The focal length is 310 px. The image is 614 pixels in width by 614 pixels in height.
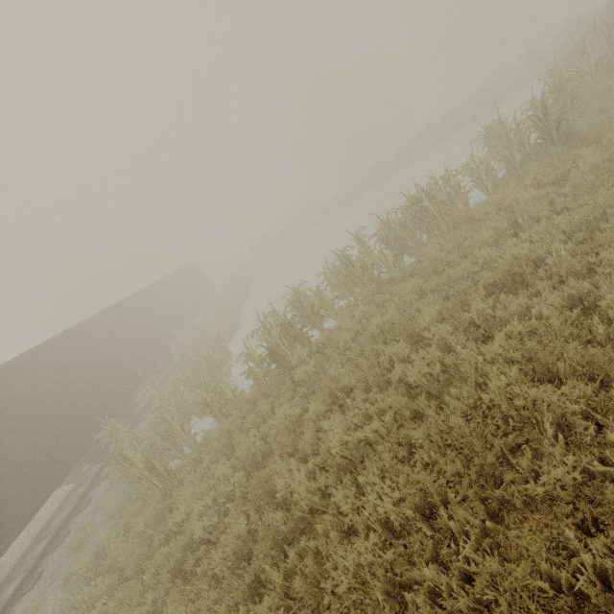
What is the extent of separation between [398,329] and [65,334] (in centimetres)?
1293

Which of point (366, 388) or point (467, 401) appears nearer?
point (467, 401)

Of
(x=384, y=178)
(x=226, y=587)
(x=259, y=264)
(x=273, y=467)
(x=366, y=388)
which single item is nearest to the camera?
(x=226, y=587)

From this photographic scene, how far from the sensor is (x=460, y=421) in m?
3.62

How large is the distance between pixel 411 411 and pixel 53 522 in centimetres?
1267

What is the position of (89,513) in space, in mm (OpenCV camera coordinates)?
(-6298, 5993, 8898)

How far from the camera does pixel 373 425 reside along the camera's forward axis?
4.52 meters

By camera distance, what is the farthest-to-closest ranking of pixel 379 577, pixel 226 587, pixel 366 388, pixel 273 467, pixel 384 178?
pixel 384 178 > pixel 366 388 > pixel 273 467 > pixel 226 587 > pixel 379 577

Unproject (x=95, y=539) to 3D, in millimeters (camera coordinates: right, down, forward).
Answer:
(-5284, 5811, 7668)

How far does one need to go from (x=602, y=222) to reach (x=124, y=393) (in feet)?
51.4

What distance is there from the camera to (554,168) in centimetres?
776

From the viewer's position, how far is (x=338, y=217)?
1246 inches

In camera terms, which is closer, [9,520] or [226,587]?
[226,587]

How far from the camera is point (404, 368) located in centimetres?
548

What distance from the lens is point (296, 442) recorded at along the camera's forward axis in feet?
18.7

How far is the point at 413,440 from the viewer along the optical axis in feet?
13.5

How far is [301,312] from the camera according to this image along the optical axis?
9953 millimetres

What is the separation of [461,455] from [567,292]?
2.93m

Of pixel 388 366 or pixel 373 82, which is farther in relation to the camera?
pixel 373 82

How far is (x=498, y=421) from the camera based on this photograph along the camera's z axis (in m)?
3.98

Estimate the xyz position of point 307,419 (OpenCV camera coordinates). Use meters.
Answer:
(0.01, 2.30, 6.26)
